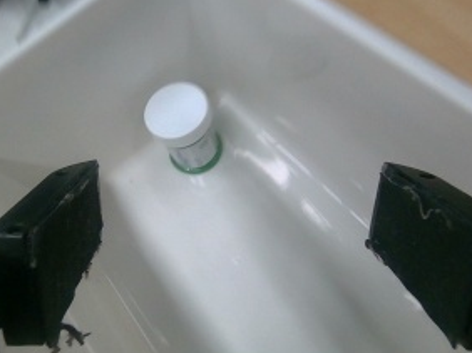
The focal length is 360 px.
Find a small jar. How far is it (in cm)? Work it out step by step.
Position in the image: (178, 112)
Edge pixels: (161, 140), (211, 116)
Size in the image = sqrt((211 - 161)^2 + (140 - 116)^2) = 55 px
Real size: about 3.3 cm
Depth = focal length * real size / size in the image = 360 * 3.3 / 55 = 21.6 cm
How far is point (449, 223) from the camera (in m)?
0.071
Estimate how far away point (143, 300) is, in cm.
23.6
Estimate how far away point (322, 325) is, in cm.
21.0
